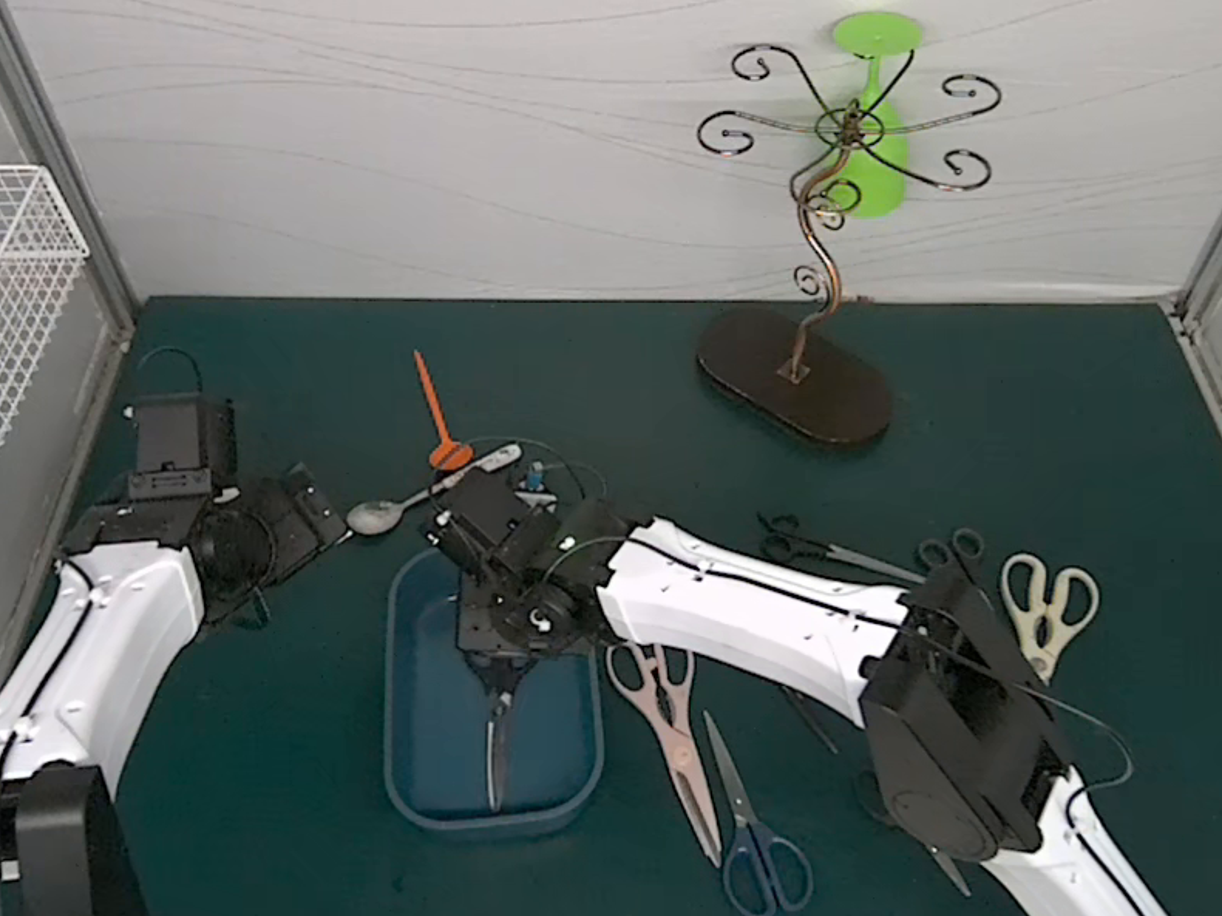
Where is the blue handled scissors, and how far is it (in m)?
(767, 870), 0.849 m
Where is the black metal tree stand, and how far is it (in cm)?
(813, 380), 115.1 cm
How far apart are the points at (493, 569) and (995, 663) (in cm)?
31.8
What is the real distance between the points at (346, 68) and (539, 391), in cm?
36.1
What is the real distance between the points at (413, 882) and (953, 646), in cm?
47.1
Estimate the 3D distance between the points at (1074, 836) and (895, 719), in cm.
15.1
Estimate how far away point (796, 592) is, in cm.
61.3
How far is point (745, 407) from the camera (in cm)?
114.4
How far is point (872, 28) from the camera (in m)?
0.998
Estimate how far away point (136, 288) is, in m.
1.247
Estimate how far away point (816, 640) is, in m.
0.590
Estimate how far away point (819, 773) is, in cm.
90.8
